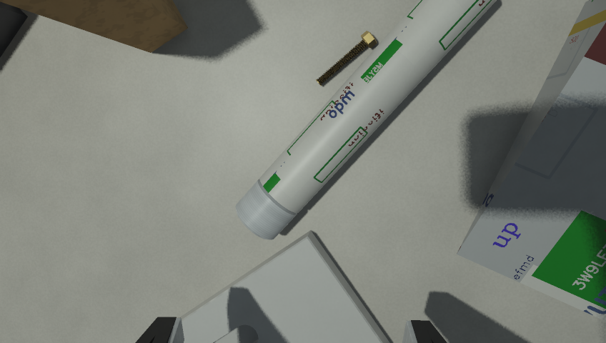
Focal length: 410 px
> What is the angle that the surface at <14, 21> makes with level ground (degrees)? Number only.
90
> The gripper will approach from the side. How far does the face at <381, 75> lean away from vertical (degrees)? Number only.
81
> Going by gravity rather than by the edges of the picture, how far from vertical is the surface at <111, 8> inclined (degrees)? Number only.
0
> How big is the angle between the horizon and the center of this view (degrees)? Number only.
80
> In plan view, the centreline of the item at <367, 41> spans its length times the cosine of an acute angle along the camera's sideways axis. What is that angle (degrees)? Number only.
40
